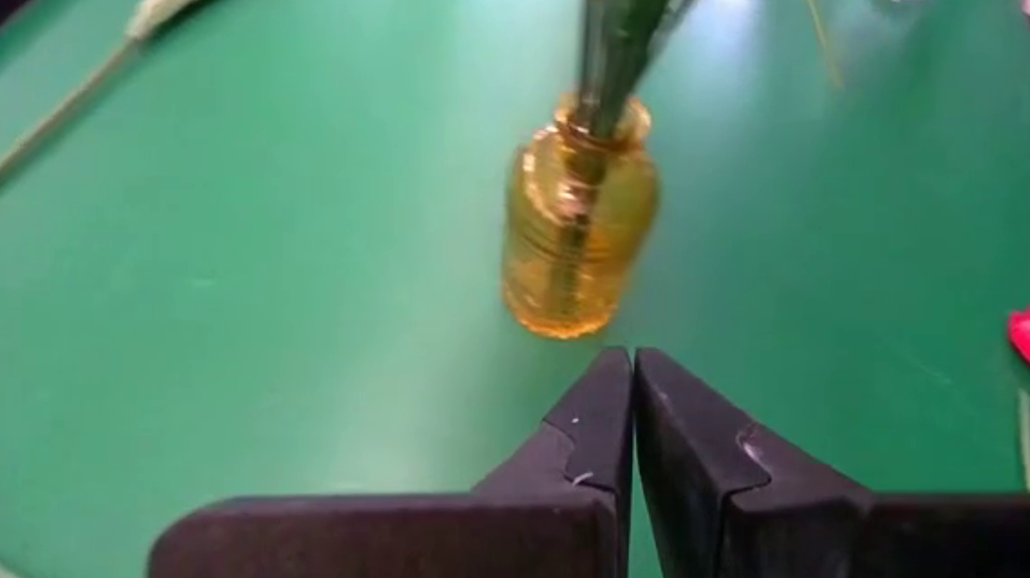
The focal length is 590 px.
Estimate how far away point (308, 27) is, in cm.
38.7
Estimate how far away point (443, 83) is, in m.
0.380
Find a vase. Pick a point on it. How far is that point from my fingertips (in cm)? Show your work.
Where the fingertips would meet: at (631, 377), depth ≈ 11.0 cm
Vase: at (584, 179), depth ≈ 22.0 cm
Ahead = object depth - fingertip depth = 22.0 - 11.0 = 11.0 cm
Right of the fingertips ≈ -0.7 cm
Down from the fingertips ≈ -5.5 cm
Distance = sqrt(ahead^2 + right^2 + down^2) = sqrt(11.0^2 + (-0.7)^2 + (-5.5)^2) = 12.3 cm
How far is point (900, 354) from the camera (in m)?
0.326
